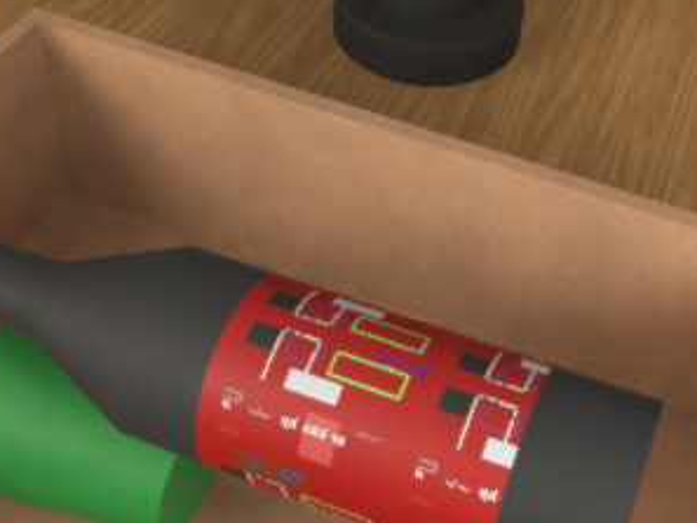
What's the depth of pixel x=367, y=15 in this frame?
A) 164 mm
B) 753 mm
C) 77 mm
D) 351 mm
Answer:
B)
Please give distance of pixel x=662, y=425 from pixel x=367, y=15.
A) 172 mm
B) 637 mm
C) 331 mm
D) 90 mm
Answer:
C)
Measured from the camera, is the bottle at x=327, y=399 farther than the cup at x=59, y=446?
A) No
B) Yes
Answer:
A)
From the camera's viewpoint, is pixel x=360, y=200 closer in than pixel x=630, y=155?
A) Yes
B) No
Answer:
A)
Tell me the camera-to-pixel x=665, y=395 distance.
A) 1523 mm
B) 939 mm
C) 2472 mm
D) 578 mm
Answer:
D)
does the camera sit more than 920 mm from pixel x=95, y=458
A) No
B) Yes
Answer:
A)
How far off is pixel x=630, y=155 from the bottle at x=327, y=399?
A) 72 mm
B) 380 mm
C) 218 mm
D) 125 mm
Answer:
B)
